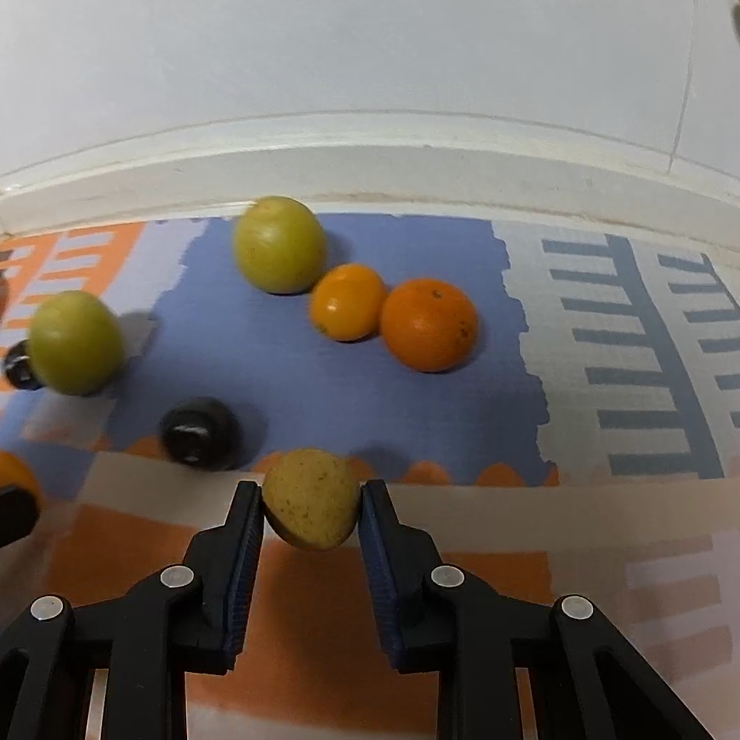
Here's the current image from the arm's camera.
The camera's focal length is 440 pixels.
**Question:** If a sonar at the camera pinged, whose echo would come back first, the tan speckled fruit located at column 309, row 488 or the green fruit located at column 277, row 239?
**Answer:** The tan speckled fruit

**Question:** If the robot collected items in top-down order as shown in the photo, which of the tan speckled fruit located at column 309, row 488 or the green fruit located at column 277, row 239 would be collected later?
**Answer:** The tan speckled fruit

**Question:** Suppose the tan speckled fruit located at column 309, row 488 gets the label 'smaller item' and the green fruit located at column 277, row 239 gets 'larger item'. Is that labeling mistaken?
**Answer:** No

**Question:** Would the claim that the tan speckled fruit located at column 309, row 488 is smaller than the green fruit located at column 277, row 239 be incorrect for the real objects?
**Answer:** No

